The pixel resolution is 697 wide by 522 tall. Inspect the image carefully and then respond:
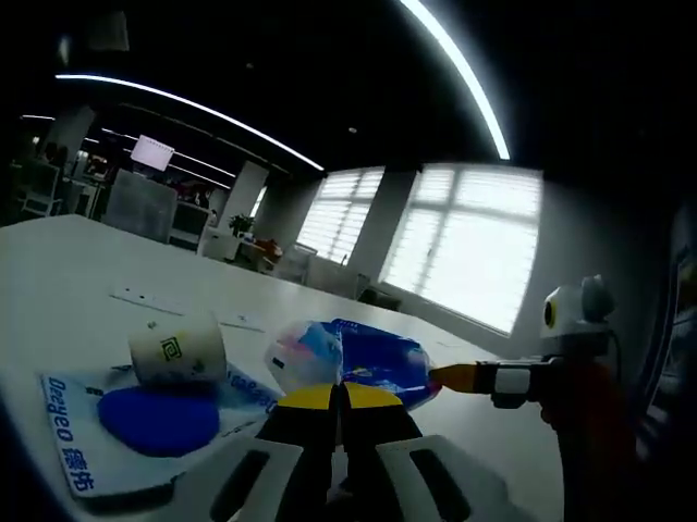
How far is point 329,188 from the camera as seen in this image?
439.3cm

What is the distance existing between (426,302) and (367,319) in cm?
154.8

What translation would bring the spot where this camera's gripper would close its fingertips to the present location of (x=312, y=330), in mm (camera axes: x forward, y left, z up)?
(22, 18, 16)

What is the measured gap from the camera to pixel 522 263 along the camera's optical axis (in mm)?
1602

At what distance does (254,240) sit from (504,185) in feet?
10.957

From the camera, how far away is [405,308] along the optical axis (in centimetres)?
242.3

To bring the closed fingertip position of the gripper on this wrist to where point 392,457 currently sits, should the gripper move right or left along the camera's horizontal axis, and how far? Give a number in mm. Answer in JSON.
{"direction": "right", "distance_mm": 16}

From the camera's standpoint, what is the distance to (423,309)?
2268 millimetres

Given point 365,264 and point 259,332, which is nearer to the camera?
point 259,332

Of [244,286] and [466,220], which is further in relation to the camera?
[466,220]

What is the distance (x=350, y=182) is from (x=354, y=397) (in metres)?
4.233

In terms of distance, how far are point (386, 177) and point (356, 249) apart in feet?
3.981

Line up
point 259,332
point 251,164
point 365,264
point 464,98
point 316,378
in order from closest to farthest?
point 316,378, point 259,332, point 464,98, point 365,264, point 251,164

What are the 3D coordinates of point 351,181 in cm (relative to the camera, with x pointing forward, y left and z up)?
(392.2, -13.9, 172.8)

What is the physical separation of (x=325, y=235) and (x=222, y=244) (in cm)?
180.4

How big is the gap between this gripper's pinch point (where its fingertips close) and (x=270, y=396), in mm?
112

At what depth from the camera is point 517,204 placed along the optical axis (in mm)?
1710

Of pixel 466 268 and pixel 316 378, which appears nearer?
pixel 316 378

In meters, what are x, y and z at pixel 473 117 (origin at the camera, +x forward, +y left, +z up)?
(1.724, -1.376, 1.687)

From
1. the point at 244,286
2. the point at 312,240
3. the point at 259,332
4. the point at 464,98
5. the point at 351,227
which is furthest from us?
the point at 312,240

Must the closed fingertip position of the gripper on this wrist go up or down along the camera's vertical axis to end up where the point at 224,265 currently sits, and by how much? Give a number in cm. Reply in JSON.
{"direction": "up", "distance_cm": 9.4}

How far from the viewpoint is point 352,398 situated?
0.287 ft

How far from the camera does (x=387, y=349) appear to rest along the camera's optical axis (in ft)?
0.557

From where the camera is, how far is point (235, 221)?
3220 millimetres

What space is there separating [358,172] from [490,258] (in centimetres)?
285.7

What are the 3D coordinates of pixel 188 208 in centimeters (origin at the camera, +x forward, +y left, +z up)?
(189.8, 157.3, 70.0)

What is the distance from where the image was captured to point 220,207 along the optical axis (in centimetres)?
502.2
